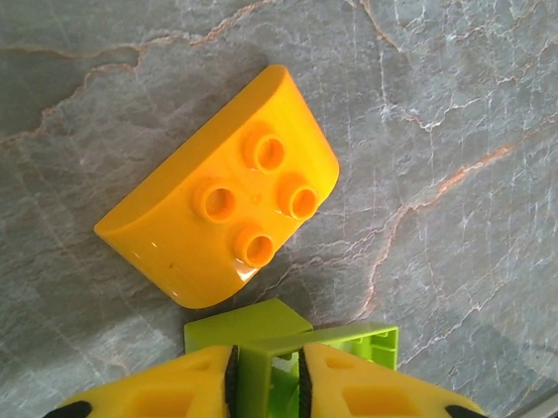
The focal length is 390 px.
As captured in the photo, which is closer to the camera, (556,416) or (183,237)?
(183,237)

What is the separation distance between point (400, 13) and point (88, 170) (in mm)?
107

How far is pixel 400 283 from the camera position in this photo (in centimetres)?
16.8

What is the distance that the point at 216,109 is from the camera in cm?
10.2

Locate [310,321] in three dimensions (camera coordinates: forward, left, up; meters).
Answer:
(0.143, -0.012, -0.041)

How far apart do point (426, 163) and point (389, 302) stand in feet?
0.20

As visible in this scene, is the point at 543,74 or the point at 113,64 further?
the point at 543,74

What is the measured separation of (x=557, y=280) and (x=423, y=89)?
204 millimetres

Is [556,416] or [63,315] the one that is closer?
[63,315]

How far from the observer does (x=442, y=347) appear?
0.668 feet

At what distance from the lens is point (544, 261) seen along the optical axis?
247 mm

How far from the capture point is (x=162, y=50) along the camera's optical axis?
0.296 ft

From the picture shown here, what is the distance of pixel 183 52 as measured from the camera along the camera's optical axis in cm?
9.3

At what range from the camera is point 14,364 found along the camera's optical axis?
89 millimetres

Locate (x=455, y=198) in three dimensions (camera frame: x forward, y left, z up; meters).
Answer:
(0.174, -0.077, 0.004)

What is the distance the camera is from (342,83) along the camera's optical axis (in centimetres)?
12.3

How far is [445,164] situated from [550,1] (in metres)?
0.09
